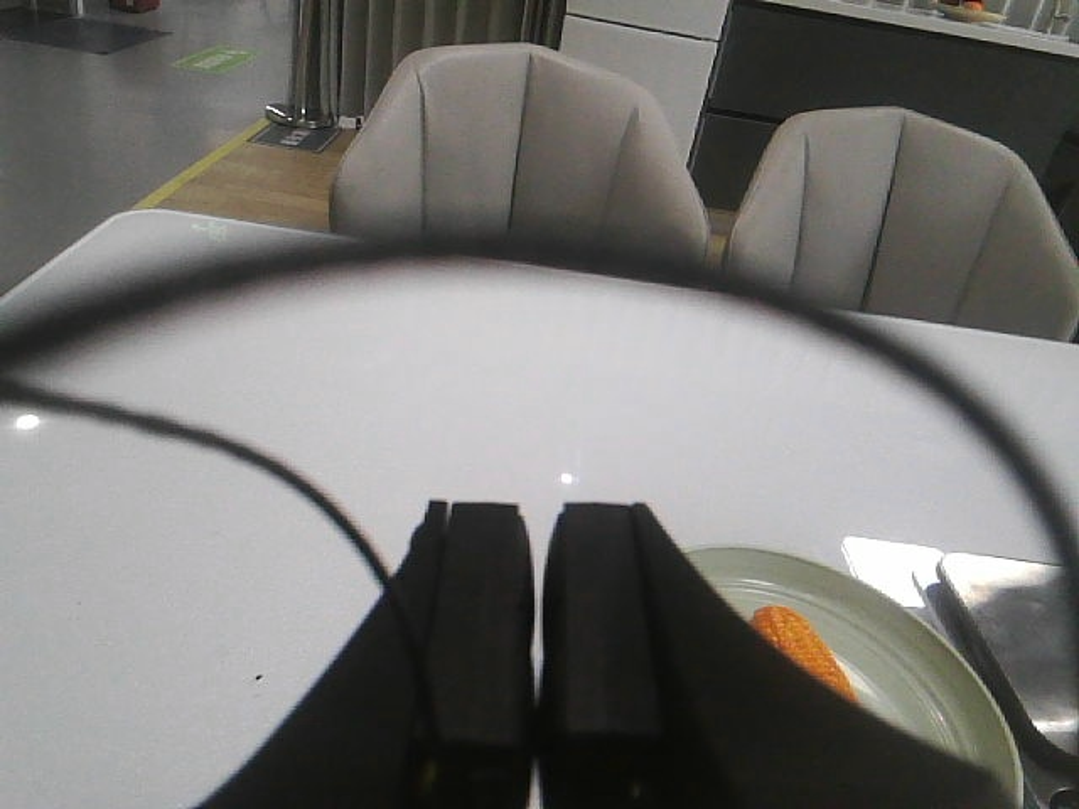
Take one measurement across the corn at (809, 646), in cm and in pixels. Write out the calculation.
Real size ~ 5.6 cm
Edges: (761, 608), (849, 679)
Size in pixels = sqrt((849 - 761)**2 + (679 - 608)**2) = 113 px
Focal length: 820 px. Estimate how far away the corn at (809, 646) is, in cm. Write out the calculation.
Distance = focal length * real size / size in pixels = 820 * 5.6 / 113 = 40.6 cm
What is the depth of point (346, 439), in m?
0.574
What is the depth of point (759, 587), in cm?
48.3
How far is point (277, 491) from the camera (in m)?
0.515
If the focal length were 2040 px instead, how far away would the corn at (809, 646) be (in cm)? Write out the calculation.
Distance = focal length * real size / size in pixels = 2040 * 5.6 / 113 = 101.1 cm
